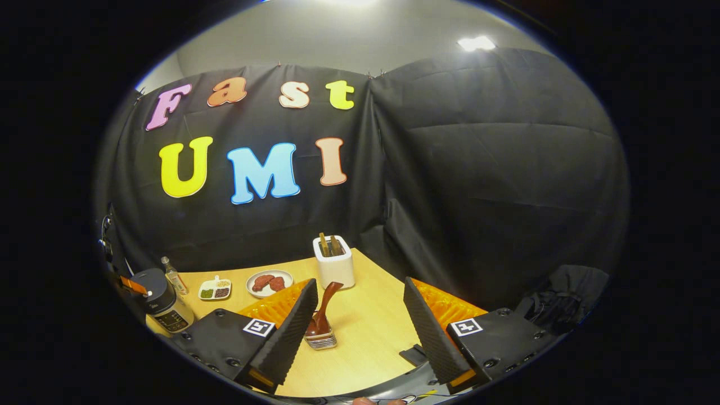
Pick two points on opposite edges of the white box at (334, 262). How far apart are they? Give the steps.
Actual size ≈ 11.0 cm
Endpoints: (318, 265), (352, 259)
Size in pixels = sqrt((352 - 318)^2 + (265 - 259)^2) = 35 px
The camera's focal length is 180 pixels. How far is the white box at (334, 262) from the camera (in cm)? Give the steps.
Depth = focal length * actual size / size in pixels = 180 * 11.0 / 35 = 56.6 cm
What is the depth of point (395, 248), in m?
1.016
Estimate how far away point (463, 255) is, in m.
0.717
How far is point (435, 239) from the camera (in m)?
0.854
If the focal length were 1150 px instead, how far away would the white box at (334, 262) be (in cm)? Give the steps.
Depth = focal length * actual size / size in pixels = 1150 * 11.0 / 35 = 361.4 cm
